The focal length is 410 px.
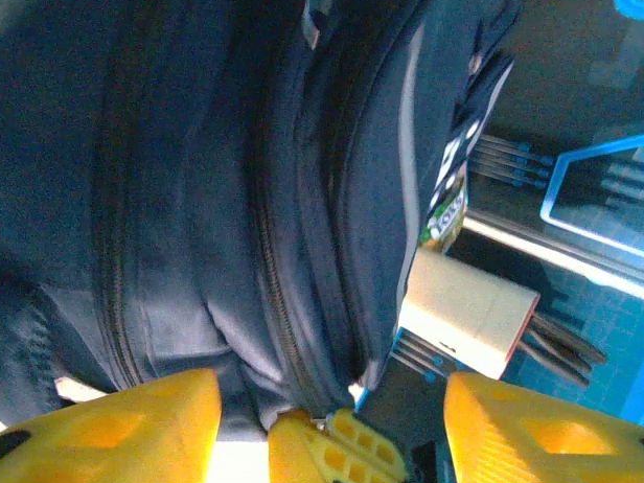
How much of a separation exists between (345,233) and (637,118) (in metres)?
0.541

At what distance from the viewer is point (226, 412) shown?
202 mm

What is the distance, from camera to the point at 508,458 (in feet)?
0.203

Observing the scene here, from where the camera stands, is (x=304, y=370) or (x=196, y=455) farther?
(x=304, y=370)

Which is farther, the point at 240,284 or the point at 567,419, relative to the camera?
the point at 240,284

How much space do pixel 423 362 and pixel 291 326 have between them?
2.544ft

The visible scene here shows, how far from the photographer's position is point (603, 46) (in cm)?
44.6

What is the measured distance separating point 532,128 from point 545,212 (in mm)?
242

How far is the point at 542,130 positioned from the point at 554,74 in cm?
11.1

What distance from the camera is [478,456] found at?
0.242 ft

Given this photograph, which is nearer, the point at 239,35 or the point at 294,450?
the point at 239,35

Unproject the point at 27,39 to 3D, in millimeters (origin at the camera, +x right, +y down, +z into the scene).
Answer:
(-106, -73, 147)

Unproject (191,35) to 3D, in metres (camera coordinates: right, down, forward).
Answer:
(-0.046, -0.073, 0.143)

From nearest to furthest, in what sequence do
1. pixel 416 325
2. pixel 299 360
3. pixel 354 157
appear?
pixel 354 157 < pixel 299 360 < pixel 416 325

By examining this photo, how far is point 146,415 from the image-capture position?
0.230ft

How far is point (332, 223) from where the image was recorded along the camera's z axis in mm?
157

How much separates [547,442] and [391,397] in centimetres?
84.7

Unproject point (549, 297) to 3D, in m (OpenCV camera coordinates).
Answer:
(0.477, 0.117, 0.843)

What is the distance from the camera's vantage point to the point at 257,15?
0.150 meters

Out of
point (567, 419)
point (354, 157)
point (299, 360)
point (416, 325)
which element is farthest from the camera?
point (416, 325)

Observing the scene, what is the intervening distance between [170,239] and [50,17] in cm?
9.1

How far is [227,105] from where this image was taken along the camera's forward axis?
148 mm

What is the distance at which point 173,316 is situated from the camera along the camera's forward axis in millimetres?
160
